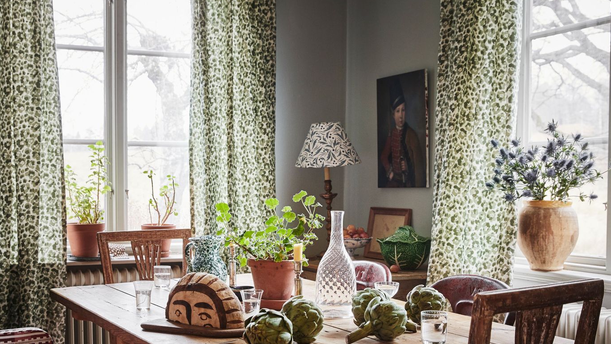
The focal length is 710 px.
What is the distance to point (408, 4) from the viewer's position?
432 centimetres

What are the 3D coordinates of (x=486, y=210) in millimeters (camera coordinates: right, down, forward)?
(889, 189, 3537)

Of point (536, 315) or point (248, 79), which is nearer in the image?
point (536, 315)

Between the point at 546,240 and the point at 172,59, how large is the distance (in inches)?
95.1

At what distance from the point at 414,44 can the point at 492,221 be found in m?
1.27

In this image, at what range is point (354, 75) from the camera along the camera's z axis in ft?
15.7

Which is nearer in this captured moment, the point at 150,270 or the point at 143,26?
the point at 150,270

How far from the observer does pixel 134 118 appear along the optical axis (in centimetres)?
423

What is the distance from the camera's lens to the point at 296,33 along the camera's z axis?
4648 millimetres

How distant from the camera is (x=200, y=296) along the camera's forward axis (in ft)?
6.92

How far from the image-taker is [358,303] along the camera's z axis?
2.09m

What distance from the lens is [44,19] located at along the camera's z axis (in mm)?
3716

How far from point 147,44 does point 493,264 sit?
93.0 inches

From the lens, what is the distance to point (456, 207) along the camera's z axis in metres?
3.66

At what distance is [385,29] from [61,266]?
2407mm

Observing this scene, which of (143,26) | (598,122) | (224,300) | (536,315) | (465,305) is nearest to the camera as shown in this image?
(536,315)

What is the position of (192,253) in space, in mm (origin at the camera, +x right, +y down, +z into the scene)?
(-406, 293, 2540)

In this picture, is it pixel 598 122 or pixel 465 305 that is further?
pixel 598 122

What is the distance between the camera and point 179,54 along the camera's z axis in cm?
434

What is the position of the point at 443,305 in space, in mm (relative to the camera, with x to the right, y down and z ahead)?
(415, 405, 2169)

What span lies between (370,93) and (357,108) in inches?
6.5

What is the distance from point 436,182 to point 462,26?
0.81 metres

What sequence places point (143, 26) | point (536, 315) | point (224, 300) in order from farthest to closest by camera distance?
point (143, 26), point (224, 300), point (536, 315)
